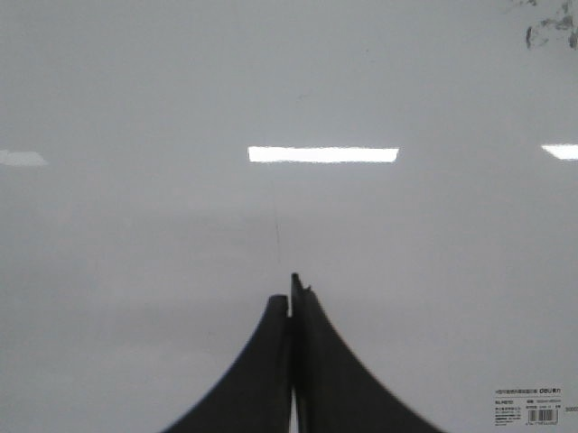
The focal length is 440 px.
As shown by the wrist cam, the gripper reaches the bare board @ (x=136, y=90) in aim by moving up.
To line the gripper up with the bare board @ (x=136, y=90), it needs to move 110 millimetres left.
Centering the claw on the white label @ (x=526, y=407) means moving it 162 millimetres right and 169 millimetres down.
Depth-wise, along the approach, the bare board @ (x=136, y=90) lies in front of the fingers by 224 millimetres.
The distance from the camera to the white label @ (x=526, y=407) is 310 millimetres.
